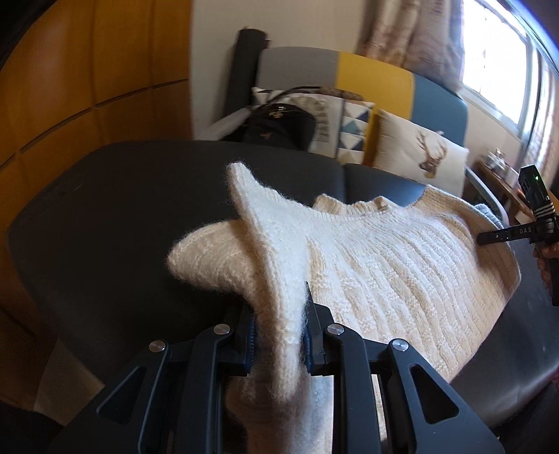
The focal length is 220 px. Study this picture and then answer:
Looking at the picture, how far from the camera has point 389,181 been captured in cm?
42.1

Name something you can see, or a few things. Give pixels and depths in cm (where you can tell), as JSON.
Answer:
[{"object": "black handbag", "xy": [276, 122], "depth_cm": 72.7}, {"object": "window", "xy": [496, 52]}, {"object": "wooden wall", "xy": [70, 70]}, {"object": "cream knitted sweater", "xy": [384, 265]}, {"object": "deer cushion", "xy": [419, 157], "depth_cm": 70.6}]

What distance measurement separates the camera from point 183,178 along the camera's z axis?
368 mm

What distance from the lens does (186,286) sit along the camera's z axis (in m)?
0.207

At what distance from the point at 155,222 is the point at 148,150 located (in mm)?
347

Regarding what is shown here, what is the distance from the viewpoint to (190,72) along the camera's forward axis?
1.011 metres

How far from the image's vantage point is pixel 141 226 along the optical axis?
0.883 feet

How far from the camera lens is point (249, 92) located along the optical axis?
0.899 metres

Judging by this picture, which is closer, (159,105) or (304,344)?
(304,344)

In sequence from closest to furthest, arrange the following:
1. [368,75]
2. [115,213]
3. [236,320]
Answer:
1. [236,320]
2. [115,213]
3. [368,75]

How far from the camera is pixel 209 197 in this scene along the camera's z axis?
32.7 centimetres

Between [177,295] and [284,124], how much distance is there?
702 millimetres

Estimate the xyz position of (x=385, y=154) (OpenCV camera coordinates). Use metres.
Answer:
(0.456, -0.323, 0.767)

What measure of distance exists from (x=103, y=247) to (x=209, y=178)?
0.220 metres

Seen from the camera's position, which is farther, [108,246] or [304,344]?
[108,246]

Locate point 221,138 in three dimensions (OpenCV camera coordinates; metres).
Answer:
(-0.181, -0.318, 0.660)

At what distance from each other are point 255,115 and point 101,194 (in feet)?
2.129

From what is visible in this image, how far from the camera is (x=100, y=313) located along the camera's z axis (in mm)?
164
